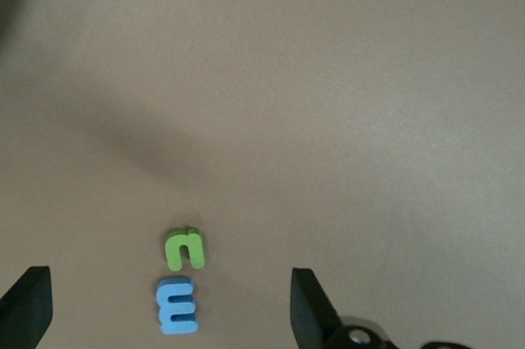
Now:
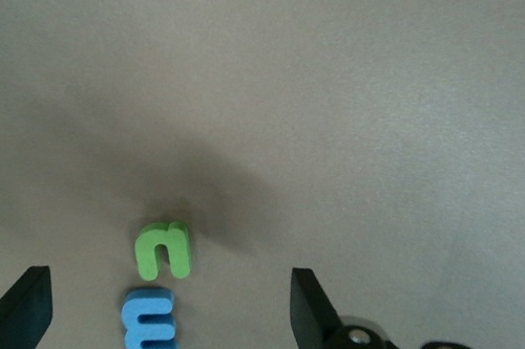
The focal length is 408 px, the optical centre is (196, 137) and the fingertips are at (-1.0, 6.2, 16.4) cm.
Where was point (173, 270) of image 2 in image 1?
[192, 263]
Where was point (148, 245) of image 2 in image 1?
[174, 246]
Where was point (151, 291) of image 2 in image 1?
[177, 279]
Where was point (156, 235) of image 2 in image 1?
[180, 238]
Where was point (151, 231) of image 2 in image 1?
[176, 235]
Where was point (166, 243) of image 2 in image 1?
[187, 244]
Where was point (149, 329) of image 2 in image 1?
[176, 306]
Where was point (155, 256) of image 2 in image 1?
[180, 253]
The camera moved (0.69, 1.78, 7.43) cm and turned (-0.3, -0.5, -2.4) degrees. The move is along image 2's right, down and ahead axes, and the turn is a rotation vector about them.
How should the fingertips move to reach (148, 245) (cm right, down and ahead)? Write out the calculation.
In image 1: (174, 246)
Lens distortion: small
Without the rotation = (174, 246) rotated by (0.3, 0.5, 2.4) degrees = (173, 243)
Shift in x = 173 − 148 = 25 px
Pixels from centre = 173 − 196 = -23 px
Depth = (focal length × move right − pixels from centre × move ahead) / shift = (408 × 0.69 − (-23) × 7.43) / 25 = (281.52 − (-170.89)) / 25 = 452.41 / 25 = 18.1 cm
Right of the camera = (x − centre x) × depth / focal length = (148 − 196) × 18.1 / 408 = -2.1 cm
Down from the camera = (y − centre y) × depth / focal length = (245 − 137) × 18.1 / 408 = 4.8 cm
Offset = (right, down, depth) − fingertips = (-2.1, 4.8, 18.1) − (-1.0, 6.2, 16.4) = (-1.1, -1.4, 1.7) cm
Would closing now pinch that exact spot? no
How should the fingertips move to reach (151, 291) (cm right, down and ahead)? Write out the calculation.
In image 1: (177, 279)
Lens distortion: small
Without the rotation = (177, 279) rotated by (0.3, 0.5, 2.4) degrees = (175, 276)
Shift in x = 175 − 151 = 24 px
Pixels from centre = 175 − 196 = -21 px
Depth = (focal length × move right − pixels from centre × move ahead) / shift = (408 × 0.69 − (-21) × 7.43) / 24 = (281.52 − (-156.03)) / 24 = 437.55 / 24 = 18.2 cm
Right of the camera = (x − centre x) × depth / focal length = (151 − 196) × 18.2 / 408 = -2.0 cm
Down from the camera = (y − centre y) × depth / focal length = (291 − 137) × 18.2 / 408 = 6.9 cm
Offset = (right, down, depth) − fingertips = (-2.0, 6.9, 18.2) − (-1.0, 6.2, 16.4) = (-1.0, 0.7, 1.8) cm
Would closing now pinch that exact spot? no
